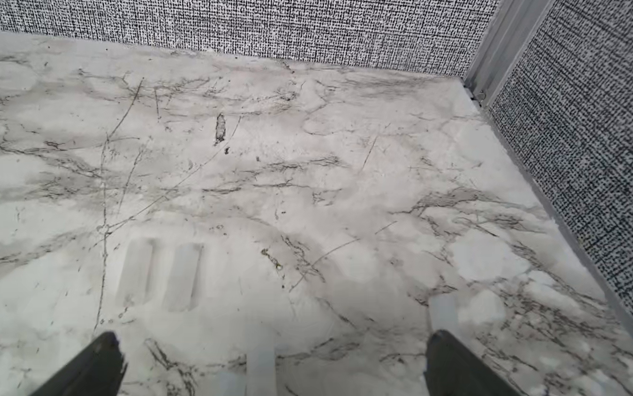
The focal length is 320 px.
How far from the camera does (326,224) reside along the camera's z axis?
244 millimetres

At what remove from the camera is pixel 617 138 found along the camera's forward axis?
31.9 cm

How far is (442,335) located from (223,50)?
0.428m

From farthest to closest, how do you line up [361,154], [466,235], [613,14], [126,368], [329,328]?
[613,14] > [361,154] > [466,235] > [329,328] > [126,368]

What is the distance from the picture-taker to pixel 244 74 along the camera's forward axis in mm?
360

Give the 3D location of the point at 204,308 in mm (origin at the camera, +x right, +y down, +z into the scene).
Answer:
(-68, 61, 188)

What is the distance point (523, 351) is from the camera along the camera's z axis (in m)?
0.211

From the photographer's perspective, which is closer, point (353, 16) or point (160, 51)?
point (160, 51)

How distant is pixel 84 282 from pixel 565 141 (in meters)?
0.456

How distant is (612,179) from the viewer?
12.73 inches

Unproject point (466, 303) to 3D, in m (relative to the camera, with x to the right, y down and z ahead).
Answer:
(0.094, 0.062, 0.223)

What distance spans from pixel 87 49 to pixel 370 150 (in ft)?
1.162

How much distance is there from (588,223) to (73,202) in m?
0.455

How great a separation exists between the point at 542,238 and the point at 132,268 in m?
0.300

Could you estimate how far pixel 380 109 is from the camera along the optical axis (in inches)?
13.96

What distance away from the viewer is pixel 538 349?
21.4 centimetres

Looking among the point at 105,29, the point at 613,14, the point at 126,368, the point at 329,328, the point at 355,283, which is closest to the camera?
the point at 126,368

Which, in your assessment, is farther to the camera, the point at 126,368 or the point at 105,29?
the point at 105,29

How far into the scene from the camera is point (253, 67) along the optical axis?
371 mm

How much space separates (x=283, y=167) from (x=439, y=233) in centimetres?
13.3

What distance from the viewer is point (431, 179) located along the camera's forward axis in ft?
0.965

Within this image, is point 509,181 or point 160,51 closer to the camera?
point 509,181

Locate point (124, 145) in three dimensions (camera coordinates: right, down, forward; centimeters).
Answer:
(-17.0, -4.4, 25.8)
